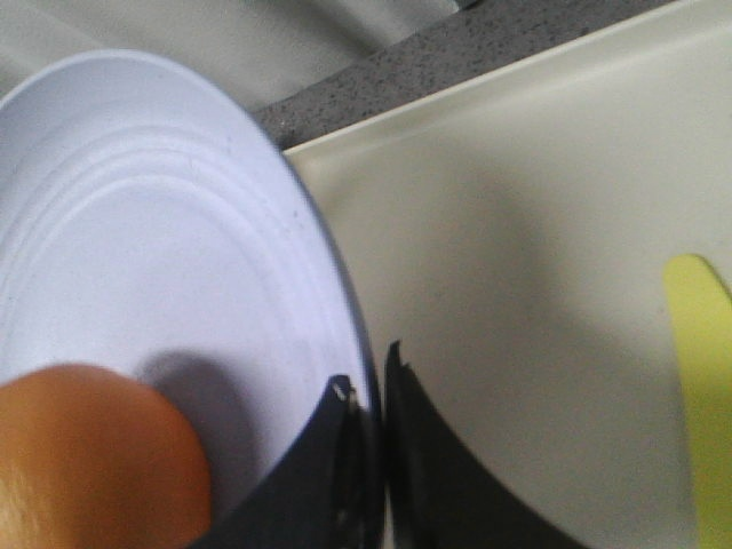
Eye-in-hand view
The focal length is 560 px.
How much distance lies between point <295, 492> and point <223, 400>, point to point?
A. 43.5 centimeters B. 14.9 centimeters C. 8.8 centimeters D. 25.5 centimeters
C
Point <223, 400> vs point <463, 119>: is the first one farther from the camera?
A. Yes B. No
B
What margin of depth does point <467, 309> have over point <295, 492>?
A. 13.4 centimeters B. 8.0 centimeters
A
